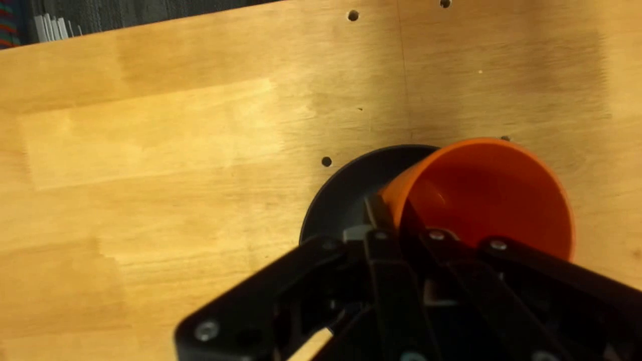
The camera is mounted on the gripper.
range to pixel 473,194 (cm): 20.4
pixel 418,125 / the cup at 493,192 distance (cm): 16.0
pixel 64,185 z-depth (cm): 38.9
